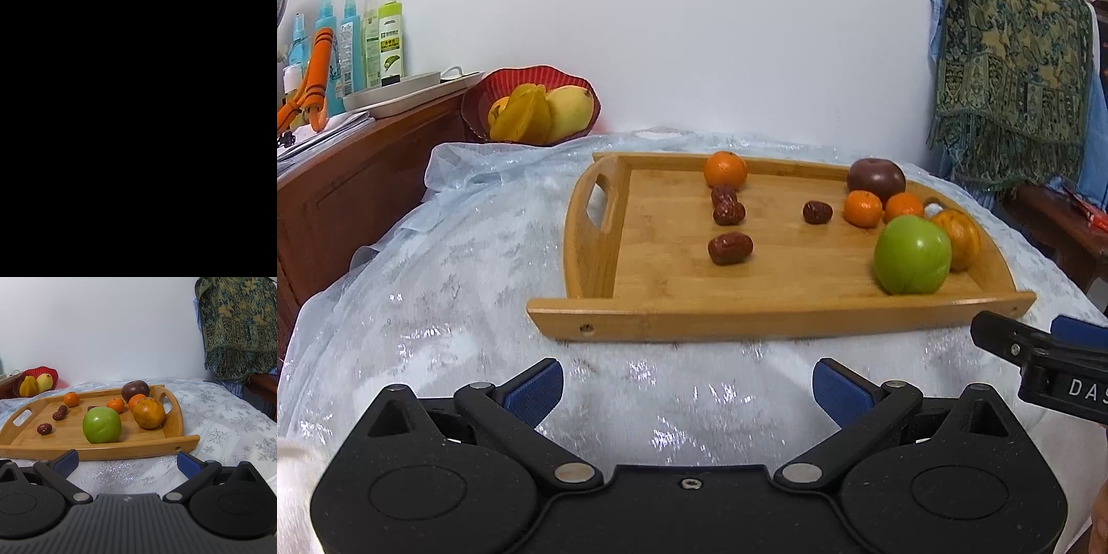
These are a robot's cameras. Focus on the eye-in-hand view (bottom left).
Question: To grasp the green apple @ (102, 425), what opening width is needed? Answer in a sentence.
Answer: That'd be about 5.7 centimeters.

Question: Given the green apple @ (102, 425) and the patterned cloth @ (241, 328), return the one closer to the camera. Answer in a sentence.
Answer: The green apple is closest.

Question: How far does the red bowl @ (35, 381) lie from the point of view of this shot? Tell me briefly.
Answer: Looks like 55.3 centimeters.

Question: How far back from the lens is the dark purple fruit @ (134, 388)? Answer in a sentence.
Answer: Its depth is about 35.1 centimeters.

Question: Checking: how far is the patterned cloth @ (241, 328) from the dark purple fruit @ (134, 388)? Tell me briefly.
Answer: Somewhere around 63.7 centimeters.

